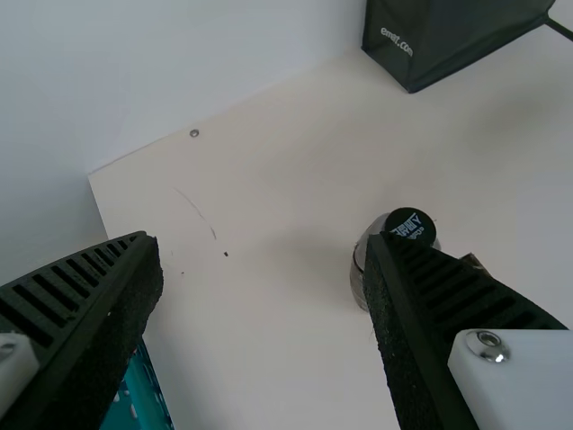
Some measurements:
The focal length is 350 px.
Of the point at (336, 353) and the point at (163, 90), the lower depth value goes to the point at (336, 353).
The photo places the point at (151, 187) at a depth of 499 mm.
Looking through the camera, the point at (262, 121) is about 536 mm away.
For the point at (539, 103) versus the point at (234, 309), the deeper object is the point at (539, 103).
